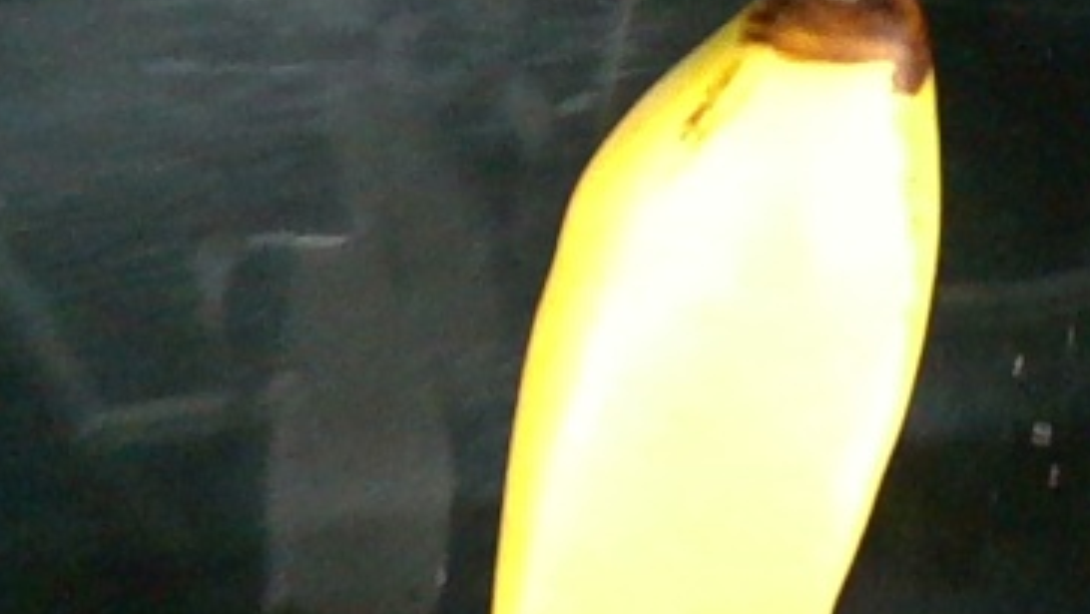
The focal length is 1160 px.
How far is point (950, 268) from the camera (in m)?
0.191
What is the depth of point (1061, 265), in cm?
19.1
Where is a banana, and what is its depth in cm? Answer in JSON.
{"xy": [732, 321], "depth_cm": 10.3}
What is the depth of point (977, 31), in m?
0.170
